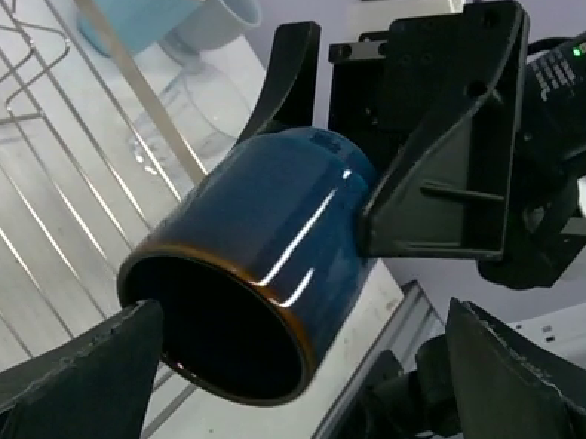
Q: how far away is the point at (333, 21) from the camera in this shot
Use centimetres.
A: Approx. 83.9 cm.
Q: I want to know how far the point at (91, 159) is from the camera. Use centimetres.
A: Approx. 49.8 cm.
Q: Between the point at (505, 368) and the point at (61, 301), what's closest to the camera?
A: The point at (505, 368).
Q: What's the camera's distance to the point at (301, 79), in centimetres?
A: Approx. 25.9 cm.
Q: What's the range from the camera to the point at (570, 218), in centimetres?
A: Approx. 35.3 cm.
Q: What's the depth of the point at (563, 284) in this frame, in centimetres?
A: Approx. 79.5 cm.
